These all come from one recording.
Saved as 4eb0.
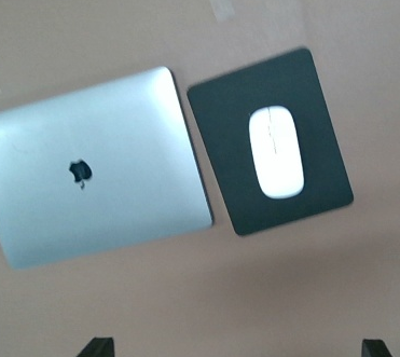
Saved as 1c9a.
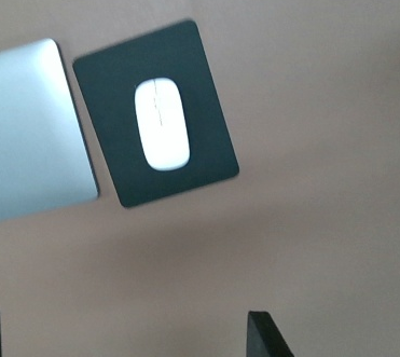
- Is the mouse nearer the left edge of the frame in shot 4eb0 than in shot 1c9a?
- no
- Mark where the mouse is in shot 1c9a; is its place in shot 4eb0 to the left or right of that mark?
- right
